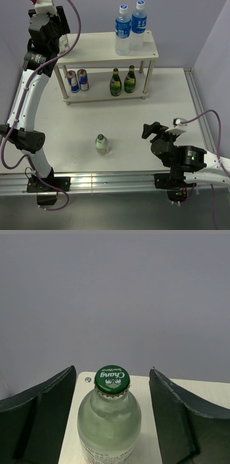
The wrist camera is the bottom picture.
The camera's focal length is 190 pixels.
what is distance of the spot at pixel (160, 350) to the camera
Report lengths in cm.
Roughly 45.9 cm.
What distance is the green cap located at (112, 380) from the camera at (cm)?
Roughly 14.0 cm from the viewpoint.
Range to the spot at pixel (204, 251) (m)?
Its depth is about 0.305 m.
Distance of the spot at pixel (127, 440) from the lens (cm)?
17.0 cm or so.
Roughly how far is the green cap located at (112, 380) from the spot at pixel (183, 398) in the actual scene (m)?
Best guess: 0.064 m.
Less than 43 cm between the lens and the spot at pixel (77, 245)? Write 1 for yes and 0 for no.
1
